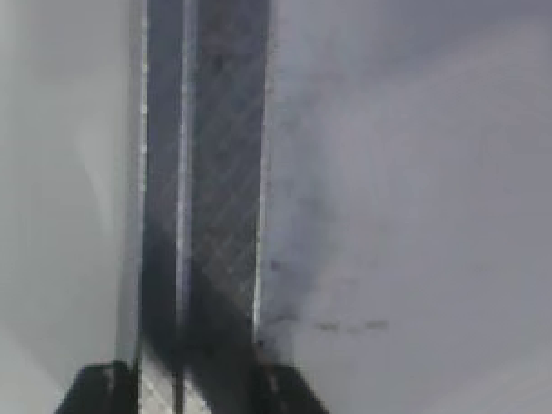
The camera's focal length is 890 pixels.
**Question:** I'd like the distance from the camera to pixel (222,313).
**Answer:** 4.4 inches

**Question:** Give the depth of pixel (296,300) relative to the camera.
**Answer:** 4.5 inches

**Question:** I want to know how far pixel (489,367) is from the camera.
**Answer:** 4.7 inches

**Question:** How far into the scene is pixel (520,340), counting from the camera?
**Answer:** 4.7 inches

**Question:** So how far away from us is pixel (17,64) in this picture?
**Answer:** 3.9 inches

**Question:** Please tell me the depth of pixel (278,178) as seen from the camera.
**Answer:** 4.3 inches

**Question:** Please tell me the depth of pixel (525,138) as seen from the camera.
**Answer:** 4.4 inches

